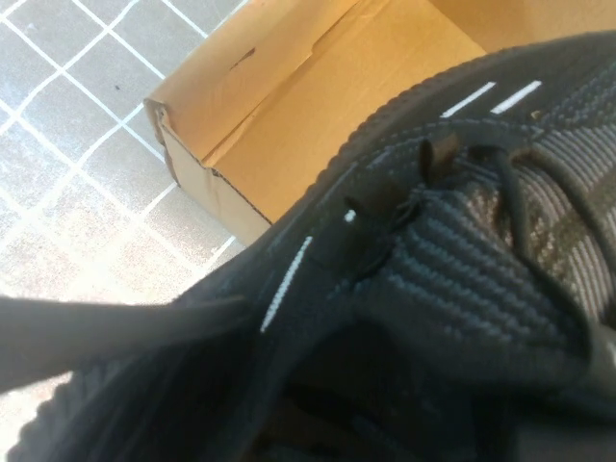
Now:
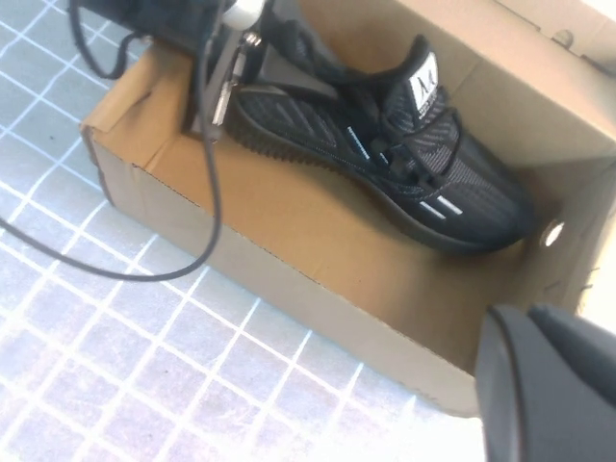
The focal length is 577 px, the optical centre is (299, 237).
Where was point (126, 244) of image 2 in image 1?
[193, 247]
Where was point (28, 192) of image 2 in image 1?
[79, 159]
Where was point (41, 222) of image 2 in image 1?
[92, 202]
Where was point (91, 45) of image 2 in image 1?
out of view
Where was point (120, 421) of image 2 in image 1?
out of view
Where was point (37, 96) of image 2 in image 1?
[103, 28]
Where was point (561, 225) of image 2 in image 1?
out of view
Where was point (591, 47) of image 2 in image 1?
out of view
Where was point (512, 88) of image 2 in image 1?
out of view
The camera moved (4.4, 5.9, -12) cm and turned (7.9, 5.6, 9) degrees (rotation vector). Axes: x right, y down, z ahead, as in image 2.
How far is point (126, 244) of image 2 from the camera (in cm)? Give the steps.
In image 1: (193, 247)
Lens distortion: small
With the camera's turn undone = (193, 247) rotated by (-7.9, -5.6, -9) degrees = (141, 350)
Parallax in y = 350 − 244 = 106 px
Pixels from centre = 350 − 237 = 113 px
Depth = (focal length × move down − pixels from centre × move ahead) ÷ parallax = (577 × 5.9 − 113 × (-12)) ÷ 106 = (3404.3 − (-1356)) ÷ 106 = 4760.3 ÷ 106 = 44.9 cm
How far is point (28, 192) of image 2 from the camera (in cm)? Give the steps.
In image 1: (79, 159)
Lens distortion: small
With the camera's turn undone = (79, 159) rotated by (-7.9, -5.6, -9) degrees = (9, 278)
Parallax in y = 278 − 192 = 86 px
Pixels from centre = 278 − 237 = 41 px
Depth = (focal length × move down − pixels from centre × move ahead) ÷ parallax = (577 × 5.9 − 41 × (-12)) ÷ 86 = (3404.3 − (-492)) ÷ 86 = 3896.3 ÷ 86 = 45.3 cm
